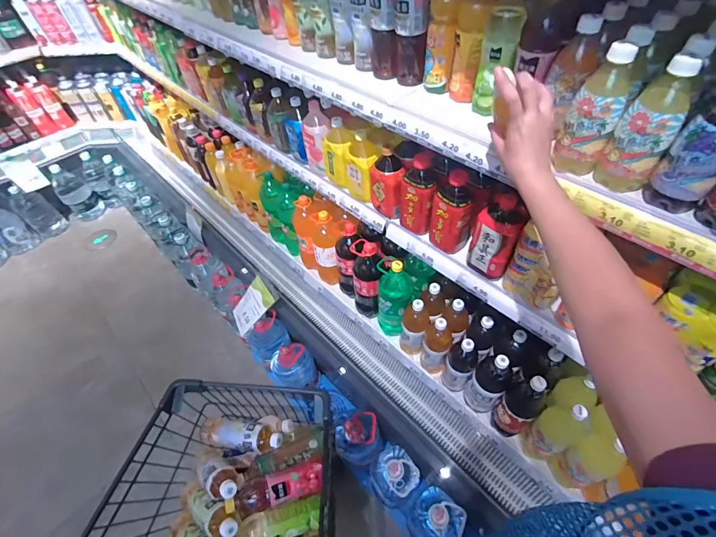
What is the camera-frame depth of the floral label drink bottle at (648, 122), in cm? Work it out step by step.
Edge pixels: (693, 56), (607, 188)
Real size across the view ≈ 21.2 cm
Size in pixels = √((693 - 607)² + (188 - 56)²) = 158 px
Focal length ≈ 350 px
Depth = focal length · real size / size in pixels = 350 · 21.2 / 158 = 47.0 cm
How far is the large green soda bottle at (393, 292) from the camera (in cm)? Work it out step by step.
Edge pixels: (395, 259), (394, 336)
Real size across the view ≈ 23.9 cm
Size in pixels = √((395 - 394)² + (336 - 259)²) = 77 px
Depth = focal length · real size / size in pixels = 350 · 23.9 / 77 = 108.6 cm
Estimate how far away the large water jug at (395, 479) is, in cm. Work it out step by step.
Edge pixels: (409, 456), (378, 496)
Real size across the view ≈ 16.2 cm
Size in pixels = √((409 - 378)² + (496 - 456)²) = 51 px
Depth = focal length · real size / size in pixels = 350 · 16.2 / 51 = 111.2 cm
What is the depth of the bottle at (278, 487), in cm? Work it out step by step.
Edge pixels: (234, 503), (323, 473)
Real size across the view ≈ 19.7 cm
Size in pixels = √((323 - 234)² + (503 - 473)²) = 94 px
Depth = focal length · real size / size in pixels = 350 · 19.7 / 94 = 73.4 cm
